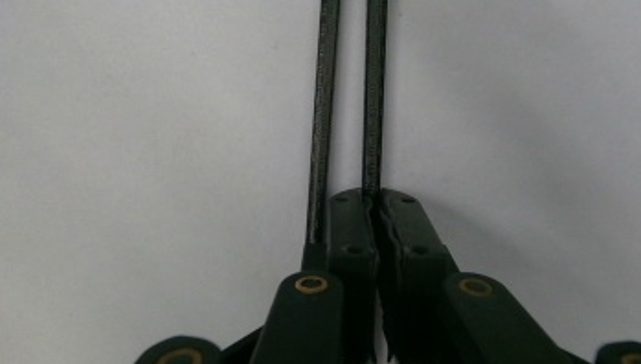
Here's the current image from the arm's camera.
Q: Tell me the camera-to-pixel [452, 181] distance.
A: Roughly 9.9 cm.
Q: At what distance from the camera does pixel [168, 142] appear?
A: Roughly 10.8 cm.
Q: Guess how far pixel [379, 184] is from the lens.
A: Roughly 9.6 cm.
